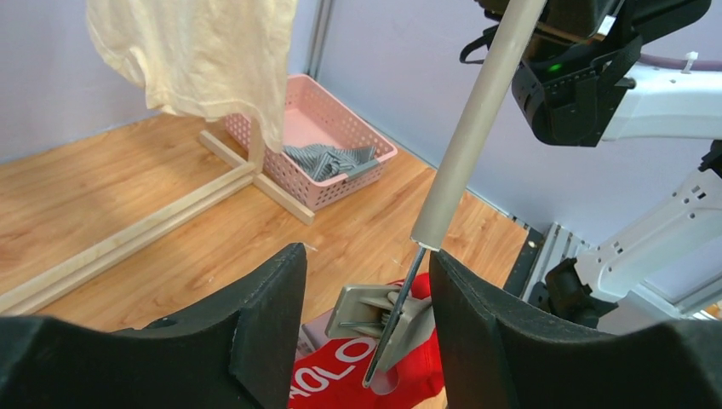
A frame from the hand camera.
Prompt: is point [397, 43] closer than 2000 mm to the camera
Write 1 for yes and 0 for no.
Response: 1

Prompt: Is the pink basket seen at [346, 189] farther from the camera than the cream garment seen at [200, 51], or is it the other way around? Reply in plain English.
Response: Ranking the pink basket seen at [346, 189] and the cream garment seen at [200, 51] by depth, the farther comes out as the pink basket.

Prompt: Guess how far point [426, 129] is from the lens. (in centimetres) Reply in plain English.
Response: Measured from the camera, point [426, 129] is 91.3 cm away.

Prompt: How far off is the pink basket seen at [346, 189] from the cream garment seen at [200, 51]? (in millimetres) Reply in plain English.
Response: The cream garment seen at [200, 51] and the pink basket seen at [346, 189] sit about 343 mm from each other.

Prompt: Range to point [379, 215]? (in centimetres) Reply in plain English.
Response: Measured from the camera, point [379, 215] is 68.9 cm away.

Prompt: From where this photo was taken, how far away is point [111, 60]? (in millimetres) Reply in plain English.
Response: The distance between the lens and point [111, 60] is 371 mm.

